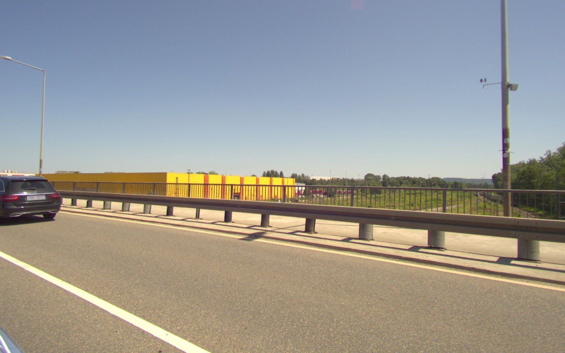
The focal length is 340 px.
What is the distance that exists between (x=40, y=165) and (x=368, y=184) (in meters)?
22.6

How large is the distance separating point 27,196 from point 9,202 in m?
0.43

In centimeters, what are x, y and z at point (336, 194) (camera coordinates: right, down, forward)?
(164, 54, 1044)

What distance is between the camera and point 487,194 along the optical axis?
805 cm

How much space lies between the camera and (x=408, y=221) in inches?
242

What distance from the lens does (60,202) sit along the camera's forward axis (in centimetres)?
996

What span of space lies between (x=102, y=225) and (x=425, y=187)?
29.3 ft

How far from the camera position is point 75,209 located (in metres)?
13.1

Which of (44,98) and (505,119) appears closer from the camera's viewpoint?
(505,119)

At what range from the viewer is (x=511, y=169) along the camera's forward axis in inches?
317

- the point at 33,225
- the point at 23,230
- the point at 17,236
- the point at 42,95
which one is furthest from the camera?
the point at 42,95

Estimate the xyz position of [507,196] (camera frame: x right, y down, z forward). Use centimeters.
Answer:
(515, 45, 803)

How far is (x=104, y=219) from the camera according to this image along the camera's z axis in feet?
34.9

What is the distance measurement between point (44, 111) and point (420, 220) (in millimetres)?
25388

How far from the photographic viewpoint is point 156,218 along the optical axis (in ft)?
33.5

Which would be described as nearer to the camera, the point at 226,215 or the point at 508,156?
the point at 508,156

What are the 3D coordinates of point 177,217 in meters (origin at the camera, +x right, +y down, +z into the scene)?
(-3.24, 1.24, 10.30)

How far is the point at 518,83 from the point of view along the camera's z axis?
802cm

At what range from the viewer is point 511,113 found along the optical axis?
26.6ft

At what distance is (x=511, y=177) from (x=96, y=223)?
36.0 ft

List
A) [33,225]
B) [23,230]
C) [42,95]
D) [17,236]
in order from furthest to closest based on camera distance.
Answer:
[42,95], [33,225], [23,230], [17,236]

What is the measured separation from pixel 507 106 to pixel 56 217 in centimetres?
1292

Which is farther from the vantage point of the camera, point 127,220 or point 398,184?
point 127,220
